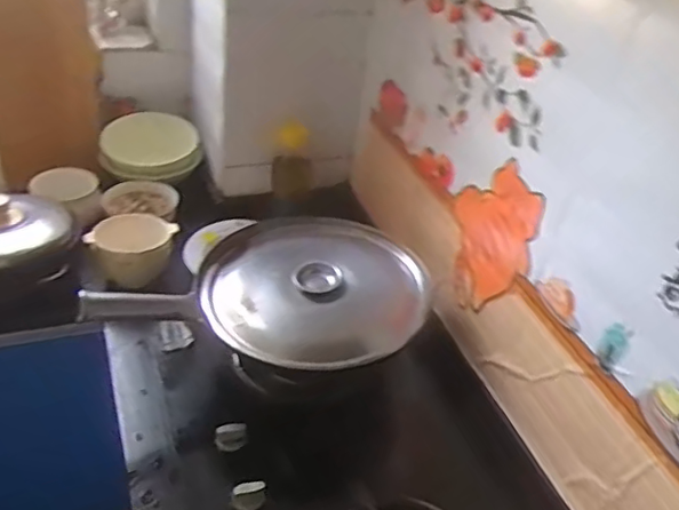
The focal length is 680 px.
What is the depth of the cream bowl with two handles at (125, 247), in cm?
121.7
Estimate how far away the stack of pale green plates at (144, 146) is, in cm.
141.9
